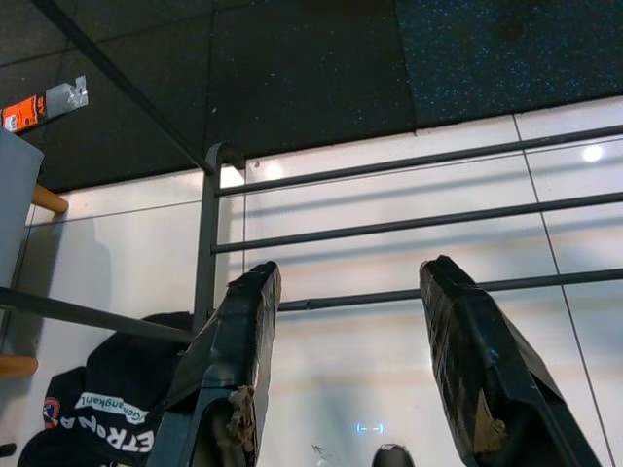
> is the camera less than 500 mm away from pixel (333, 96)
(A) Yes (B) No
B
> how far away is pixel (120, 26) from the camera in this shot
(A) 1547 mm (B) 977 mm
B
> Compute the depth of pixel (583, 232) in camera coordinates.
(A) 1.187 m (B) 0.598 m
B
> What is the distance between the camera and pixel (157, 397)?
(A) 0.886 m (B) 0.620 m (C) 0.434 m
B
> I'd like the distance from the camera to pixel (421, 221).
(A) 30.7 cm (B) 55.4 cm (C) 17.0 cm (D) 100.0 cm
B
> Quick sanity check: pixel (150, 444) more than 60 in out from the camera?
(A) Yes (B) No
B
